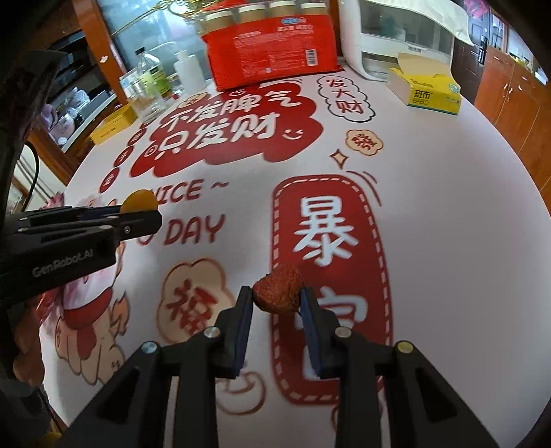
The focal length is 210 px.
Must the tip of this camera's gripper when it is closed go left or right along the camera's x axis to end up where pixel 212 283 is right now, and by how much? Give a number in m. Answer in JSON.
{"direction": "left", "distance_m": 0.056}

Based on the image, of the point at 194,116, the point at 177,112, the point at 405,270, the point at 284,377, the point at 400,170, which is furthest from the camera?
the point at 177,112

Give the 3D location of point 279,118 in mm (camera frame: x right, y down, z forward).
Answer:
(4, -178, 280)

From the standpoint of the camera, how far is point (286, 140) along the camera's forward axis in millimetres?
249

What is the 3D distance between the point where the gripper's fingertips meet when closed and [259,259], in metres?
0.053

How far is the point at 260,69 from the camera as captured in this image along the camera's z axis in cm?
33.8

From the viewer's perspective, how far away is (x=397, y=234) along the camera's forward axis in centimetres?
16.7

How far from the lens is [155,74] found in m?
0.371

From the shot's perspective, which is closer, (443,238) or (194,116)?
(443,238)

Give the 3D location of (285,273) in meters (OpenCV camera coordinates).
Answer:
(0.006, 0.022, 0.127)

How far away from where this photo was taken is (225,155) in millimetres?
253

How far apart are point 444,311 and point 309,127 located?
266mm

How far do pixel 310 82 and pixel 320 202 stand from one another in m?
0.322

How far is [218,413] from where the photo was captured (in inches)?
4.64

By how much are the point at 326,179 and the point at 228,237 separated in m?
0.115

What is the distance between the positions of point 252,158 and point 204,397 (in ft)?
0.790

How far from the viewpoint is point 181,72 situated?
14.58 inches

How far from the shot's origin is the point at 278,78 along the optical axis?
37.3cm

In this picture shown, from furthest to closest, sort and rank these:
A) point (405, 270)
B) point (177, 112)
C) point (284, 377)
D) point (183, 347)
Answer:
point (177, 112) → point (405, 270) → point (284, 377) → point (183, 347)

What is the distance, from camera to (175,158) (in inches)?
10.82

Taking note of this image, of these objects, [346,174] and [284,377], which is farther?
[346,174]

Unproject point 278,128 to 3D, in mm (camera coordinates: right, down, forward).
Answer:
(3, -151, 265)

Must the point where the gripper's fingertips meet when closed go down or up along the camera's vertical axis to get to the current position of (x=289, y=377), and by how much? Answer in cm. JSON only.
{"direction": "down", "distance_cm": 6.4}

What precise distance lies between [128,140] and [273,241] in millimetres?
460

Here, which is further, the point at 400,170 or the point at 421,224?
the point at 400,170

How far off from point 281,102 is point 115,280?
36.2cm

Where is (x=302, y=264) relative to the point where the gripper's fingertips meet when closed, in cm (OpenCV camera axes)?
(2.0, -1.5, 3.9)
